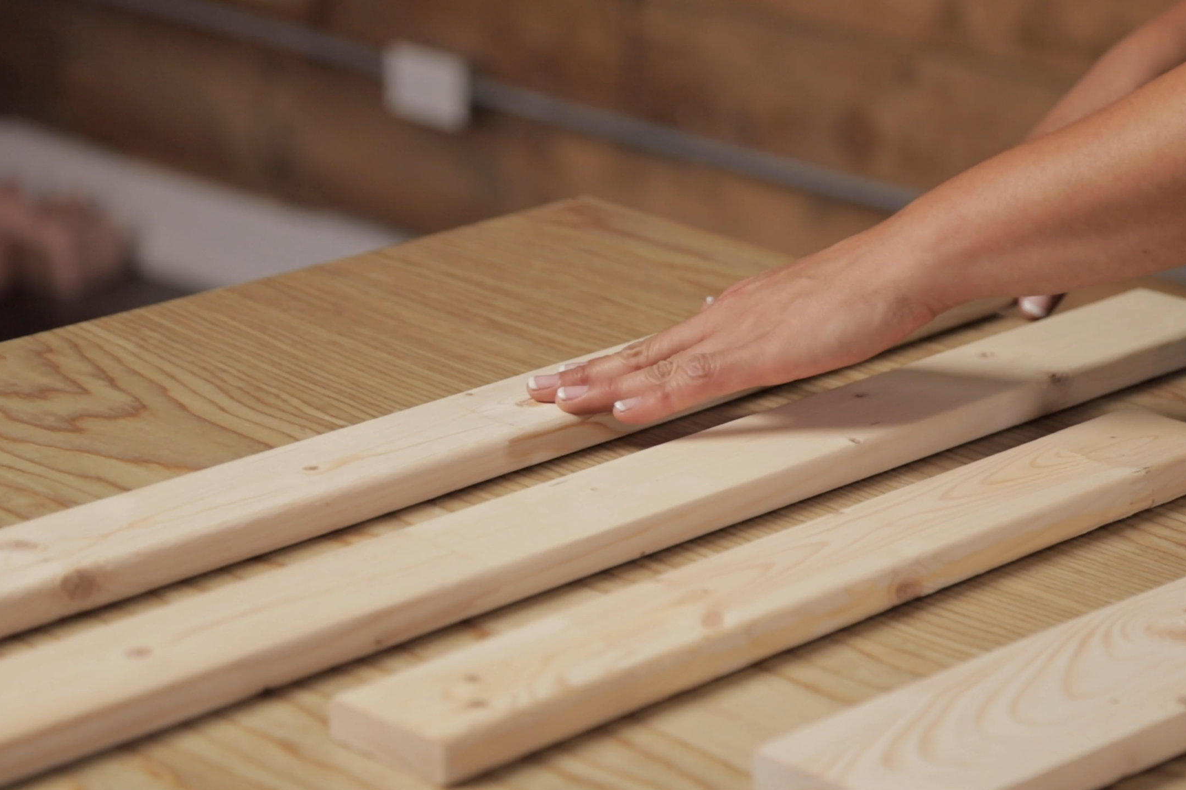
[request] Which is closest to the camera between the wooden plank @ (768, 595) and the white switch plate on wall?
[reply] the wooden plank
